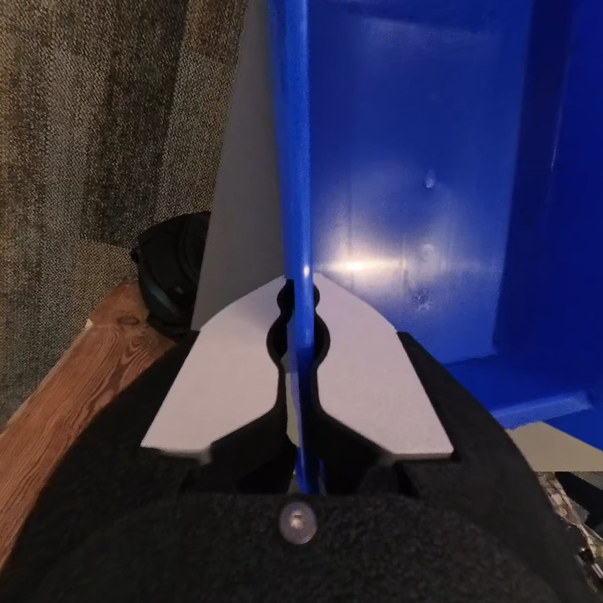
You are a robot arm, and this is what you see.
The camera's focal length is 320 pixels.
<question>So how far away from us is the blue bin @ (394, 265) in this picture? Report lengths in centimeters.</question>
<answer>roughly 20.6 cm</answer>
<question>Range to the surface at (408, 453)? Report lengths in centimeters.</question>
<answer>roughly 6.3 cm</answer>
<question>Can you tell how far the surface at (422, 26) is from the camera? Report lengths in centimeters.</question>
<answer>roughly 17.5 cm</answer>
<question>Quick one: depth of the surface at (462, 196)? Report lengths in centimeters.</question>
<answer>roughly 20.5 cm</answer>
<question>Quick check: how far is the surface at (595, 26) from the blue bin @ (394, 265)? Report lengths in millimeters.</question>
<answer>roughly 168 mm</answer>
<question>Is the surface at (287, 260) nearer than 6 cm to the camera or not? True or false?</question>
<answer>false</answer>
